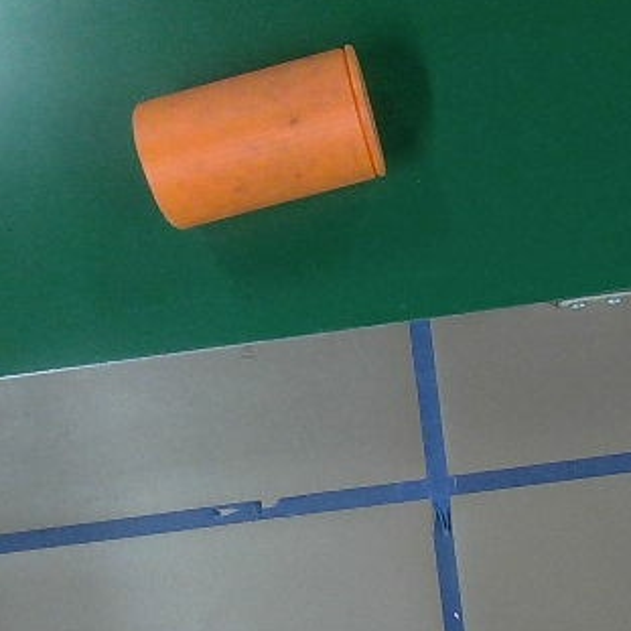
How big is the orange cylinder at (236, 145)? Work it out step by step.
Actual size ≈ 8.3 cm
Opposite edges: (144, 170), (370, 109)
Size in pixels = √((370 - 144)² + (170 - 109)²) = 234 px
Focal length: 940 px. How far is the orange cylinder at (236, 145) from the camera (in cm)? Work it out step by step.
Depth = focal length · actual size / size in pixels = 940 · 8.3 / 234 = 33.3 cm
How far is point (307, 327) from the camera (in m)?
0.38
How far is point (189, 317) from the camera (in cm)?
37.3
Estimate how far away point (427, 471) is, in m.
0.46
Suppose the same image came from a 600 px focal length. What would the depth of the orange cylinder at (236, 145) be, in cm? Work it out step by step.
Depth = focal length · actual size / size in pixels = 600 · 8.3 / 234 = 21.3 cm
